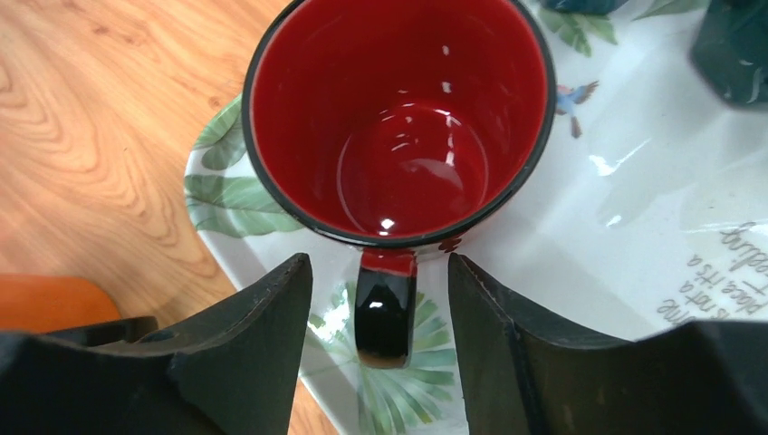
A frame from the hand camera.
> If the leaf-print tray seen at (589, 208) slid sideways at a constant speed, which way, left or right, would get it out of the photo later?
left
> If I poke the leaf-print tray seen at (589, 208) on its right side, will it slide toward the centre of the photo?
yes
